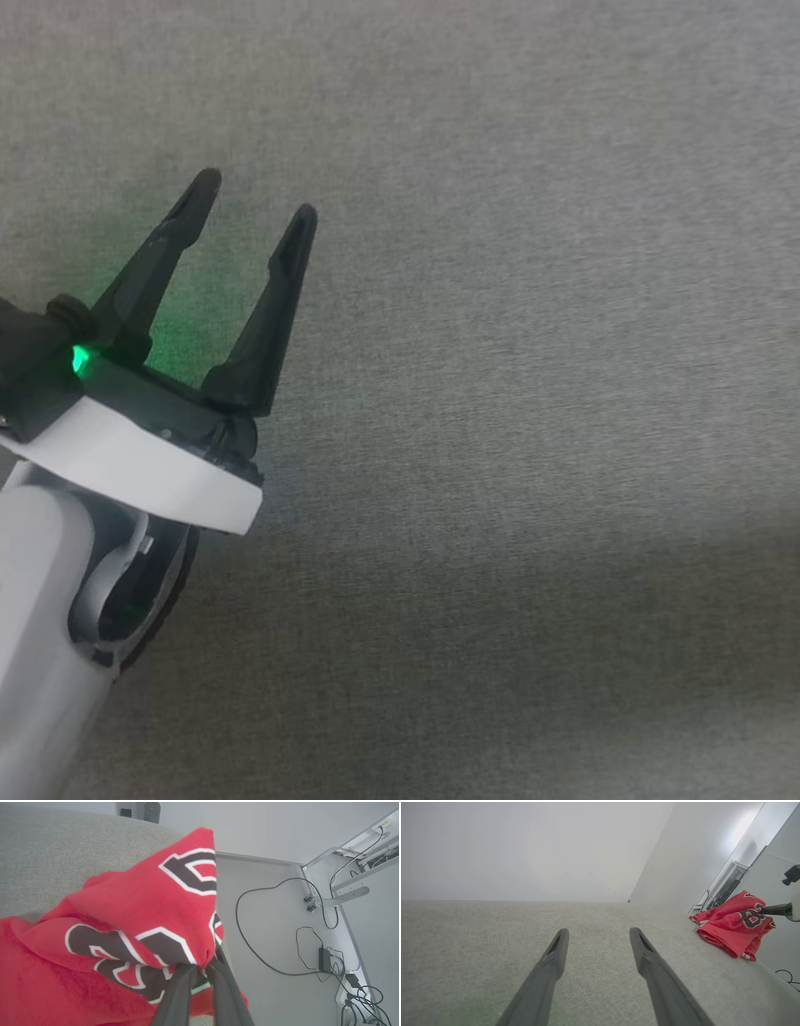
<question>Please identify which of the spot at pixel <36, 904> and the spot at pixel <260, 812> is nearest the camera.</question>
<answer>the spot at pixel <36, 904></answer>
<question>Which is the closer of the two, the spot at pixel <102, 864> or the spot at pixel <67, 887>?</question>
<answer>the spot at pixel <67, 887></answer>
<question>Depth to the spot at pixel <104, 839>, please.</question>
<answer>25.6 cm</answer>
<question>How far is the spot at pixel <144, 854> from me, looking through this camera?</question>
<answer>27.8 cm</answer>
<question>Distance from camera to the spot at pixel <92, 827>: does it exceed 10 cm? Reply YES or NO.</question>
<answer>YES</answer>
<question>need distance the spot at pixel <102, 864> to the spot at pixel <104, 839></question>
<answer>5.4 cm</answer>
